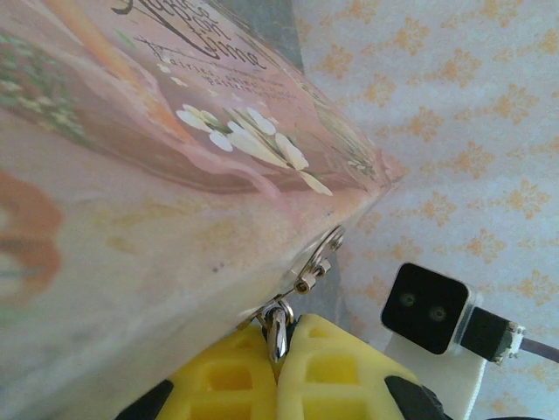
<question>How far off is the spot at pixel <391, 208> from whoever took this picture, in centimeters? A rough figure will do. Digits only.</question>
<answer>61</answer>
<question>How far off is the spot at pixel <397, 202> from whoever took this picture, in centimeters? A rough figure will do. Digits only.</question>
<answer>60</answer>
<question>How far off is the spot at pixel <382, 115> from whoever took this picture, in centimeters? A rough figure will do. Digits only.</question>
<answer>59</answer>
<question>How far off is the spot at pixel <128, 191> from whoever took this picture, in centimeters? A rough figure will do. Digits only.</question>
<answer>6</answer>
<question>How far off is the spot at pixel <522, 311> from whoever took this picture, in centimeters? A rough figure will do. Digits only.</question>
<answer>55</answer>
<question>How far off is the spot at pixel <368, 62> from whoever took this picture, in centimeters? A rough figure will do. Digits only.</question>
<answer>58</answer>
